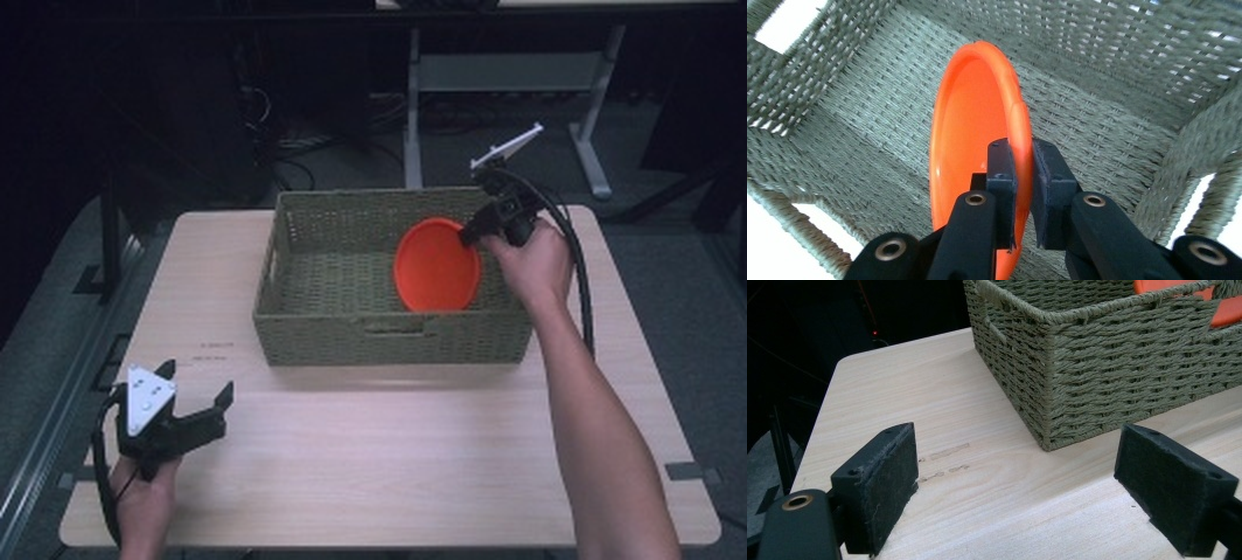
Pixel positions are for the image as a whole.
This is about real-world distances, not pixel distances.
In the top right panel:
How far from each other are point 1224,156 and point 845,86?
374mm

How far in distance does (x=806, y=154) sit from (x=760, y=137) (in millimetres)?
48

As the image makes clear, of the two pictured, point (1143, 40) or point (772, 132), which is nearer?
point (1143, 40)

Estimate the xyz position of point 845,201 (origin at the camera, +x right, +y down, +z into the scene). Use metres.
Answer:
(-0.143, 0.059, 0.243)

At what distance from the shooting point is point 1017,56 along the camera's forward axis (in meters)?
0.29

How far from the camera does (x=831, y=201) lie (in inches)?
8.77

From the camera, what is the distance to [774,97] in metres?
0.27

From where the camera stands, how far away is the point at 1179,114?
0.791 feet

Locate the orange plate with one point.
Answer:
(973,145)

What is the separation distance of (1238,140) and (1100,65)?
0.476 ft

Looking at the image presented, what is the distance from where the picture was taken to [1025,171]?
8.9 cm

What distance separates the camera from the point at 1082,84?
0.873 ft

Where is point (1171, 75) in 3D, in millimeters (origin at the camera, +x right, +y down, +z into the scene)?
(153, -56, 217)

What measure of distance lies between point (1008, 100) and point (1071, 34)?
182 mm

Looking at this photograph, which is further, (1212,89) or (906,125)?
(906,125)

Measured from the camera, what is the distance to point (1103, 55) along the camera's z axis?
244 millimetres

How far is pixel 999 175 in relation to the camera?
77 millimetres

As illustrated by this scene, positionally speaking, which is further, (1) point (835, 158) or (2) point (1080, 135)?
(1) point (835, 158)
